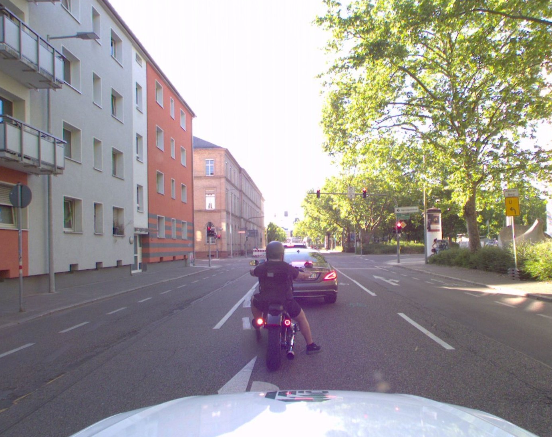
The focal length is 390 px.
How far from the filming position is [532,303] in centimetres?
961

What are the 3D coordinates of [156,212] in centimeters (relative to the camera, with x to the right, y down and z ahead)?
(-718, -32, 2400)

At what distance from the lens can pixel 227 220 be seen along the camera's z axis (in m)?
50.4

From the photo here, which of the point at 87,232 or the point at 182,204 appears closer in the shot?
the point at 87,232

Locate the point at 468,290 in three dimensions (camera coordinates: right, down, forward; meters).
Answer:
(6.31, 2.33, 12.34)

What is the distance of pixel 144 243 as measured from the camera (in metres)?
22.6

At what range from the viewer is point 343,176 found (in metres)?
52.9

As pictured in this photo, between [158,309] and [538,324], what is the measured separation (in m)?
8.39

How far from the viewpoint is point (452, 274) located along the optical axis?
17961mm

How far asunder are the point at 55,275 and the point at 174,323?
27.6 ft

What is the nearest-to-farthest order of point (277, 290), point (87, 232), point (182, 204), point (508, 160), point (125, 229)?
point (277, 290)
point (87, 232)
point (125, 229)
point (508, 160)
point (182, 204)

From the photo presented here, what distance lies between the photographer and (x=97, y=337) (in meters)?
7.08

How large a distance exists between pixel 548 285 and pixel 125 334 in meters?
12.5

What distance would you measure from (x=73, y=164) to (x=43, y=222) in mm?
2906

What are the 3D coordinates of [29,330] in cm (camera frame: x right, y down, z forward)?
(-494, 222, 788)

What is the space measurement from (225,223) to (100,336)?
1654 inches

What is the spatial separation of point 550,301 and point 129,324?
1054 cm

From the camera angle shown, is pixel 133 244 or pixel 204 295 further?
pixel 133 244

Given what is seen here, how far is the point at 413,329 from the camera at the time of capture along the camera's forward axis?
6.72 m

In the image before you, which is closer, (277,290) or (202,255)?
(277,290)

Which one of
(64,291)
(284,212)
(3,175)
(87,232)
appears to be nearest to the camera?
(3,175)

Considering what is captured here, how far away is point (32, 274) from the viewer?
1275 cm

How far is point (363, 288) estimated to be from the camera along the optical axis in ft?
43.2
